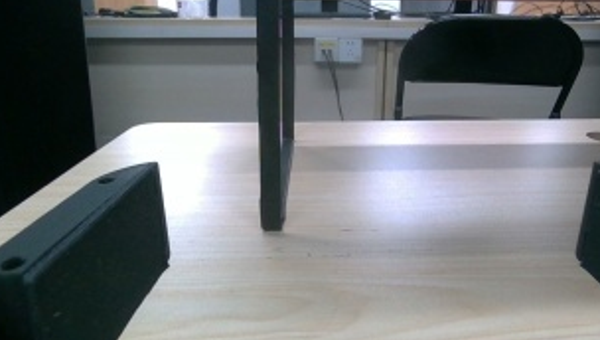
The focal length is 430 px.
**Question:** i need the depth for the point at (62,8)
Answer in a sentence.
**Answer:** The range from the camera to the point at (62,8) is 1.174m.

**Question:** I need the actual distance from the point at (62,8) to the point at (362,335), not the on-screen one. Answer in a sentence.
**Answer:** Going straight from the point at (62,8) to the point at (362,335) covers 1.300m.

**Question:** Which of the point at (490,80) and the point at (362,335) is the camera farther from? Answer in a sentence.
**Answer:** In terms of distance to the camera, between the point at (490,80) and the point at (362,335) the larger belongs to the point at (490,80).

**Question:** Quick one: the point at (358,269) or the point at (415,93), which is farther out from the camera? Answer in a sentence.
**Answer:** Comparing the point at (415,93) with the point at (358,269), the object at greater depth is the point at (415,93).

